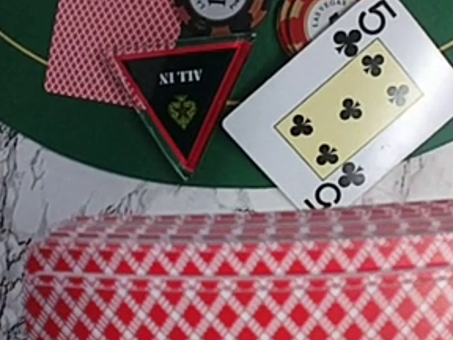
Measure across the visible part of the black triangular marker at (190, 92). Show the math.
Physical size ≈ 4.9 cm
Opposite edges: (183, 46), (200, 159)
Size in the image = sqrt((200 - 183)^2 + (159 - 46)^2) = 114 px
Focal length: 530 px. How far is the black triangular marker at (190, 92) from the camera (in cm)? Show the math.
Depth = focal length * physical size / size in the image = 530 * 4.9 / 114 = 22.8 cm
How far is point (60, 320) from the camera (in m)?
0.055
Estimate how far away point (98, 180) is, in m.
0.232
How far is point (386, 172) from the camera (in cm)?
22.3
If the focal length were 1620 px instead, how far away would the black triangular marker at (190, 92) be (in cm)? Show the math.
Depth = focal length * physical size / size in the image = 1620 * 4.9 / 114 = 69.6 cm
